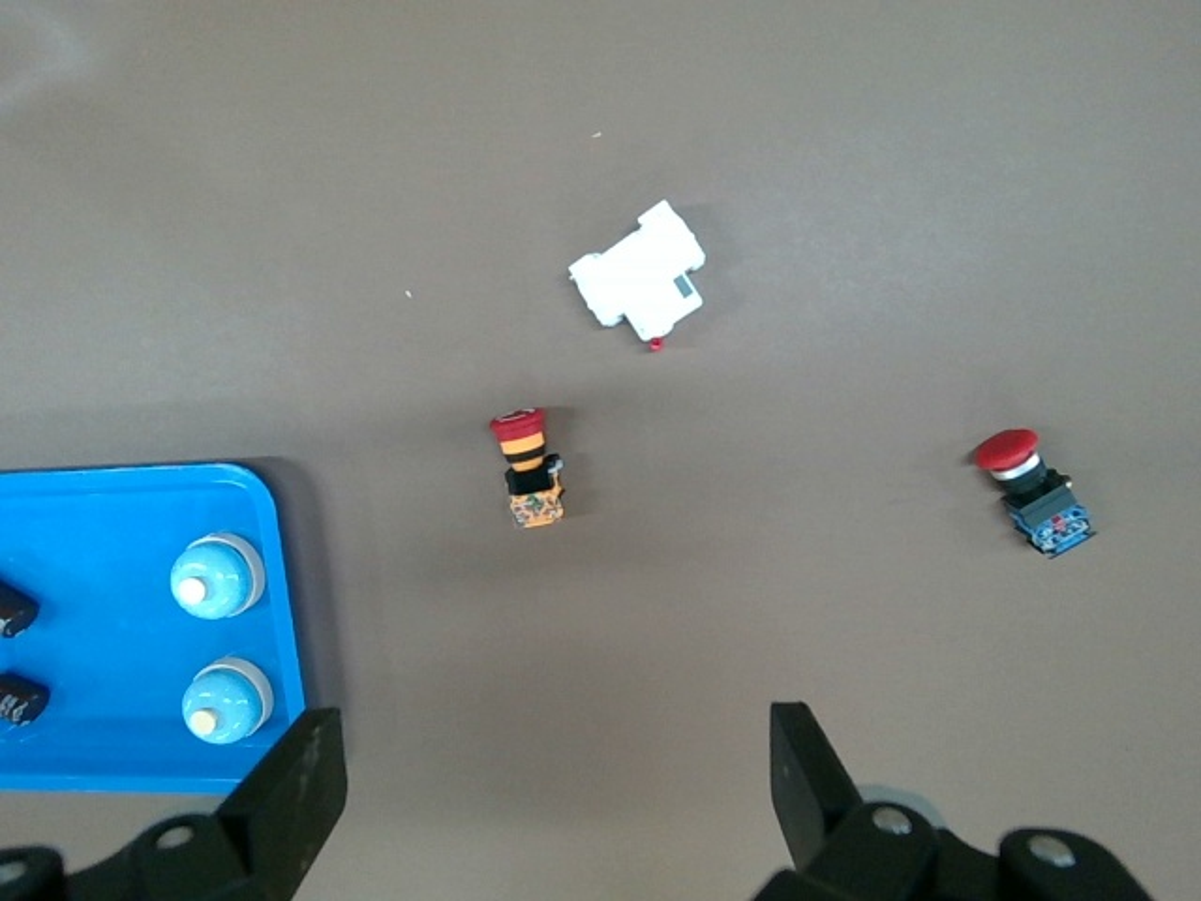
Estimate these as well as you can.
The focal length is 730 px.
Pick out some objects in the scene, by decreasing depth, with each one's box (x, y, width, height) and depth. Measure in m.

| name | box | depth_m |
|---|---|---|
| blue plastic tray | [0, 464, 306, 330] | 0.591 |
| small black object | [0, 582, 39, 56] | 0.574 |
| light blue bottle | [182, 657, 92, 88] | 0.543 |
| light blue bottle | [171, 533, 94, 86] | 0.525 |
| red-capped toy figure | [490, 407, 73, 120] | 0.490 |
| white plastic toy | [569, 201, 137, 148] | 0.451 |

